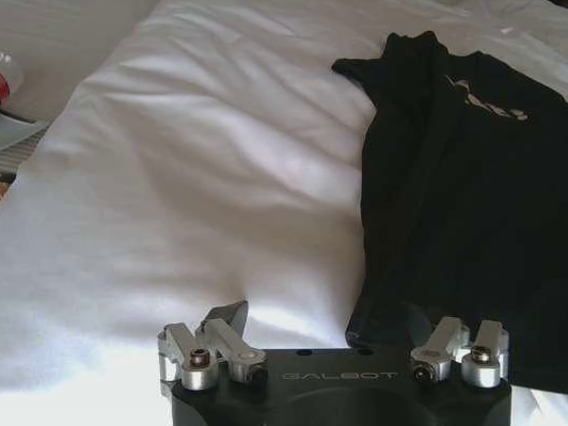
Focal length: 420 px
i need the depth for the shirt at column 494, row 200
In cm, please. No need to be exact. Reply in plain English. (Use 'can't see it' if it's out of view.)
The shirt at column 494, row 200 lies at roughly 37 cm from the camera.
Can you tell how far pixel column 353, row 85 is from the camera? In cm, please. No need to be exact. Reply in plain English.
The distance between the camera and pixel column 353, row 85 comes out to 51 cm.
